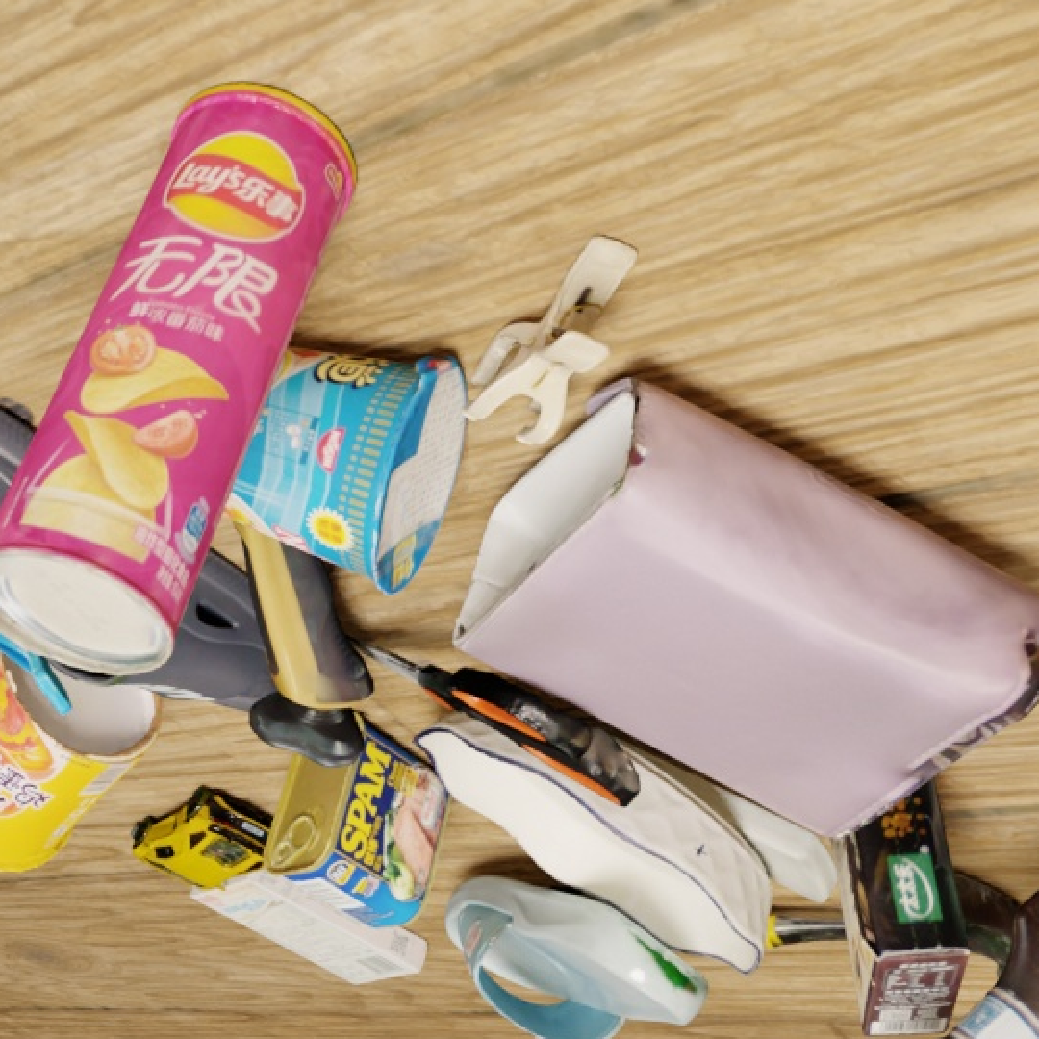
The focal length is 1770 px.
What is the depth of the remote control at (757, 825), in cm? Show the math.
Edges: (628, 751), (835, 862)
Physical size across the view ~ 12.0 cm
Size in pixels = sqrt((835 - 628)**2 + (862 - 751)**2) = 235 px
Distance = focal length * physical size / size in pixels = 1770 * 12.0 / 235 = 90.4 cm
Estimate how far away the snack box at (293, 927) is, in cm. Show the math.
Edges: (201, 888), (413, 974)
Physical size across the view ~ 16.5 cm
Size in pixels = sqrt((413 - 201)**2 + (974 - 888)**2) = 229 px
Distance = focal length * physical size / size in pixels = 1770 * 16.5 / 229 = 127.5 cm
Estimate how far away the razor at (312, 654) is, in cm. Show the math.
Edges: (236, 513), (352, 763)
Physical size across the view ~ 13.6 cm
Size in pixels = sqrt((352 - 236)**2 + (763 - 513)**2) = 276 px
Distance = focal length * physical size / size in pixels = 1770 * 13.6 / 276 = 87.2 cm
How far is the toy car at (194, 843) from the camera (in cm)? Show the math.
Edges: (132, 836), (268, 836)
Physical size across the view ~ 9.3 cm
Size in pixels = 268 - 132 = 136 px
Distance = focal length * physical size / size in pixels = 1770 * 9.3 / 136 = 121.0 cm
